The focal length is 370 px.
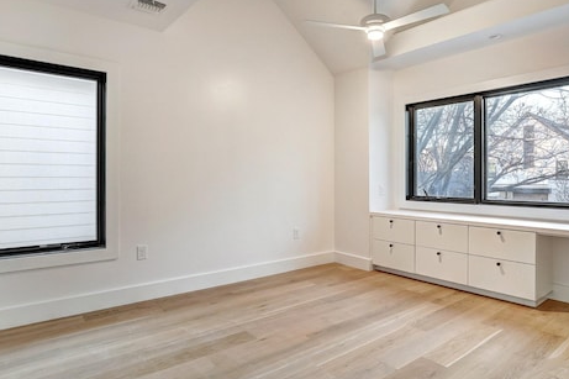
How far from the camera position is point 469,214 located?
3899 mm

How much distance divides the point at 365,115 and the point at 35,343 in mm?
3749

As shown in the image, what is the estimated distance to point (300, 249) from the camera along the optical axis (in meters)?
4.62

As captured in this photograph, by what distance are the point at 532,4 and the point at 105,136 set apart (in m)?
3.77

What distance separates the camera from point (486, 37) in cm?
331

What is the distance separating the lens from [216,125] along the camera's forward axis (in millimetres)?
3937

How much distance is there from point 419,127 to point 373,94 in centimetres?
73

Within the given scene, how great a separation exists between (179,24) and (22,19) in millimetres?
1218

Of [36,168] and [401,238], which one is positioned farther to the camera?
[401,238]

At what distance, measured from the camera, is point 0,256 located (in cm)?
304

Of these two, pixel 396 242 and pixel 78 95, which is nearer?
pixel 78 95

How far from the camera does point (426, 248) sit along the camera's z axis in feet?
12.5

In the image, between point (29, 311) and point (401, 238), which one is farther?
point (401, 238)

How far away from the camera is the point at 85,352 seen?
8.51 ft

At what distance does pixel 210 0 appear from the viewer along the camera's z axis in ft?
12.6

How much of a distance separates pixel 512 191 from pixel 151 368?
11.6 ft

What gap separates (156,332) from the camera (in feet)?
9.37

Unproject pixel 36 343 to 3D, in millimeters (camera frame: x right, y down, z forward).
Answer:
(-1667, 1045, 2755)

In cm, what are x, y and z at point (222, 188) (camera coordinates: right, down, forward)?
(-63, -2, 401)

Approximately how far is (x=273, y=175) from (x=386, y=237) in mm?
1521

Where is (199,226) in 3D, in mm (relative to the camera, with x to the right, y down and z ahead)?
(-839, 368, 3861)
